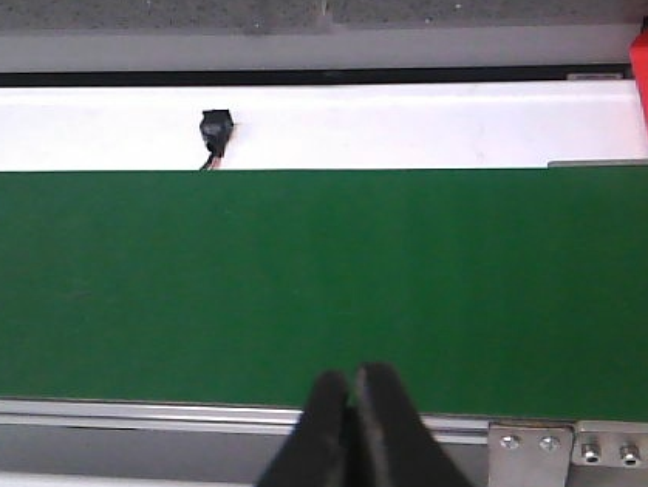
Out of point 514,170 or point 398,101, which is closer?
point 514,170

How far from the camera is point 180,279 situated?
1.240 ft

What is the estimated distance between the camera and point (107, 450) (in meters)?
0.37

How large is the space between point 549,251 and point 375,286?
85mm

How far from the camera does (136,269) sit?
38.6 cm

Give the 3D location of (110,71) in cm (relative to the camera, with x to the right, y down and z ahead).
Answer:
(-17.3, -14.0, 62.3)

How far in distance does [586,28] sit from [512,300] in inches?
10.61

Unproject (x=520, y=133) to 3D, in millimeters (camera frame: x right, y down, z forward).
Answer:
(136, -76, 519)

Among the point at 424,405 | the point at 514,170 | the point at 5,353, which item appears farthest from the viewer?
the point at 514,170

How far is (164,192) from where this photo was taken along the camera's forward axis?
42.3 centimetres

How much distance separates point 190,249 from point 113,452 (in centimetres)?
10.3

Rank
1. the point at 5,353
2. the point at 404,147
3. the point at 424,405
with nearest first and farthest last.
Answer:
the point at 424,405 → the point at 5,353 → the point at 404,147

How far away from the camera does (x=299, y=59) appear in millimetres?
582

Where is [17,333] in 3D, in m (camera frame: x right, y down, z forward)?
(-0.145, 0.042, 0.369)

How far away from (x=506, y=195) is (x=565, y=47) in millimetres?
207

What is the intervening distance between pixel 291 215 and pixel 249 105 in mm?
211

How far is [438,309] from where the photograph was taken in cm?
34.3

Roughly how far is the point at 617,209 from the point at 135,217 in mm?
249

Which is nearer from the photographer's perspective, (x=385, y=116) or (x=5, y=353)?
(x=5, y=353)

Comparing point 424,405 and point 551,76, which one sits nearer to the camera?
point 424,405

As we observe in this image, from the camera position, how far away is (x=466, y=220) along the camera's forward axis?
37.6 cm

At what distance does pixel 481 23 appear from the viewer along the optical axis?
0.52m

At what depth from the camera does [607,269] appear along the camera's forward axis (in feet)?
1.12
